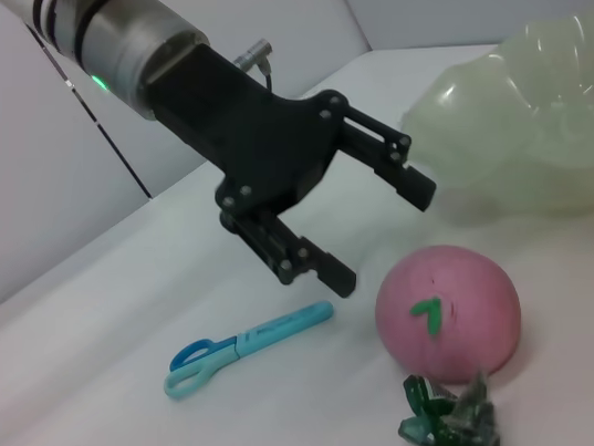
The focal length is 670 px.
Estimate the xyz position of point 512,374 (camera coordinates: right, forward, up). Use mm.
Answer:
(101, 319, -71)

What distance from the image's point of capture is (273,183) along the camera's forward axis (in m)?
0.323

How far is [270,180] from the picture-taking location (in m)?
0.324

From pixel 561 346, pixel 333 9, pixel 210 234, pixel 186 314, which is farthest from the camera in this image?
pixel 333 9

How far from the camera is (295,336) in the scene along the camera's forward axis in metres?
0.429

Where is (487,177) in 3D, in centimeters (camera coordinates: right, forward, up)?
(10.3, 36.6, 2.5)

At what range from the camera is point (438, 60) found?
0.735m

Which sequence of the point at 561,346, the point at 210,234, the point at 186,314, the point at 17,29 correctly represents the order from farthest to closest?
the point at 17,29, the point at 210,234, the point at 186,314, the point at 561,346

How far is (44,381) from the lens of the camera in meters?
0.556

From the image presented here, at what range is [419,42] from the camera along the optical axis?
79.8 centimetres

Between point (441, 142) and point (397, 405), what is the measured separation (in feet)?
0.693

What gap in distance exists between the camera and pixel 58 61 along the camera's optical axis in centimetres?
77.8

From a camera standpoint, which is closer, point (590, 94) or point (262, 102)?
point (262, 102)

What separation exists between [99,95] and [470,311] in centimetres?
62.2

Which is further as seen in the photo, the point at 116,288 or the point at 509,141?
the point at 116,288

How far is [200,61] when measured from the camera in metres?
0.353

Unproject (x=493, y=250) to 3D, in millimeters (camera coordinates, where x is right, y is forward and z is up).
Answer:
(118, 404, -17)

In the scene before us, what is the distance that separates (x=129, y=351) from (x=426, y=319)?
0.292 meters

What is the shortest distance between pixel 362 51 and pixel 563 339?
0.651m

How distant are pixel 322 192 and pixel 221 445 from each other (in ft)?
0.894

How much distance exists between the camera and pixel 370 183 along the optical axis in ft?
1.849

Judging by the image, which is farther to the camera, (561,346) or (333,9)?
(333,9)

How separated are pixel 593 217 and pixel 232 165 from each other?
0.685 feet
